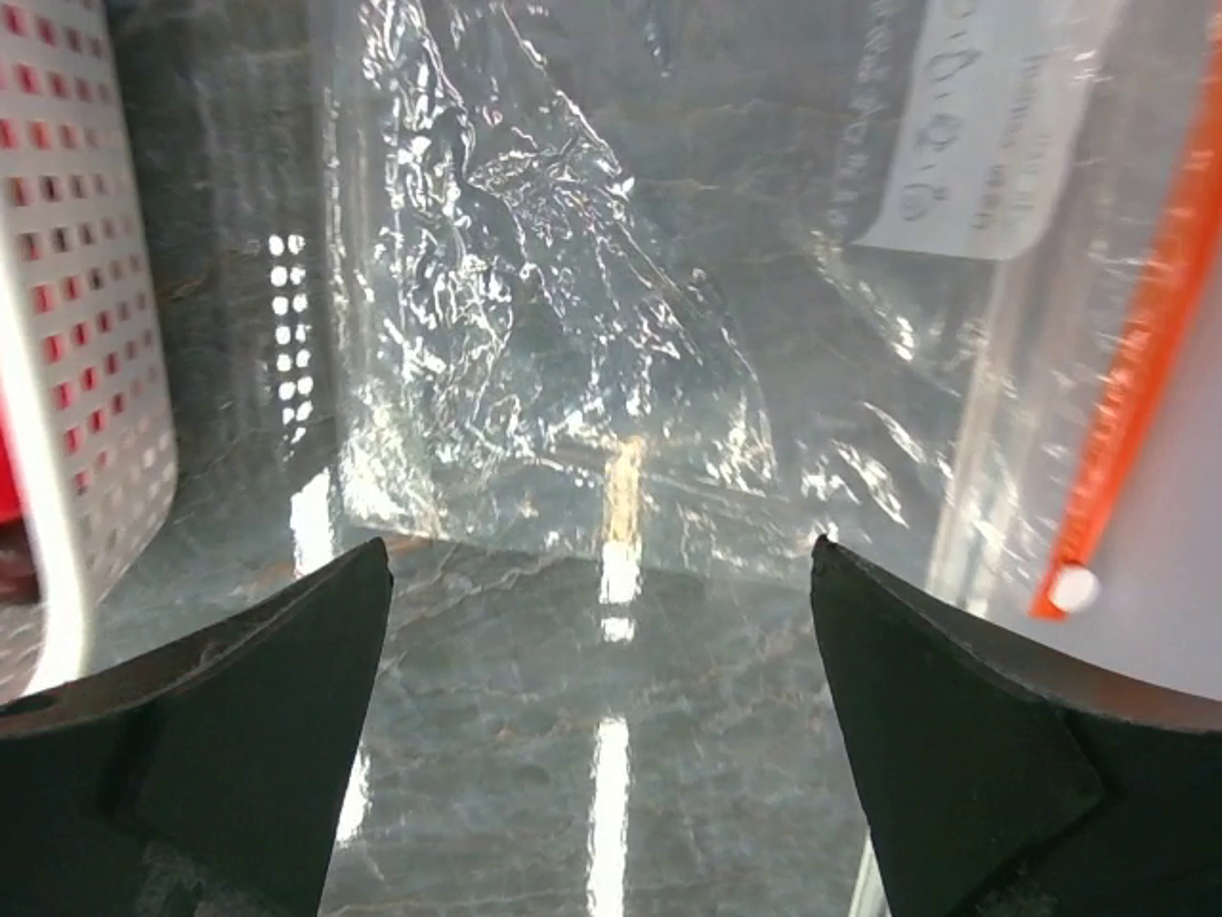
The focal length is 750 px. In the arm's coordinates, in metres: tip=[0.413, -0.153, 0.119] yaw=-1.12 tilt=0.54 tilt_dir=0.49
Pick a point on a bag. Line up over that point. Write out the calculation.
Bag: at (575, 325)
Spot straight below the gripper: (606, 424)
Offset right in the image ≈ -0.010 m
Offset up in the image ≈ 0.033 m
Image right, in the arm's axes = (cos(yaw), sin(yaw)) = (cos(-1.12), sin(-1.12)) = (0.436, -0.900)
Image up, in the arm's axes = (-sin(yaw), cos(yaw)) = (0.900, 0.436)
Move = offset right × image right + offset up × image up = -0.010 × (0.436, -0.900) + 0.033 × (0.900, 0.436) = (0.025, 0.023) m
Target = tip + move = (0.413, -0.153) + (0.025, 0.023) = (0.438, -0.130) m
Distance to move = √(0.025² + 0.023²) = 0.034 m
Lined up before the move (within 0.02 m)? 0.034 ≥ 0.02, so no
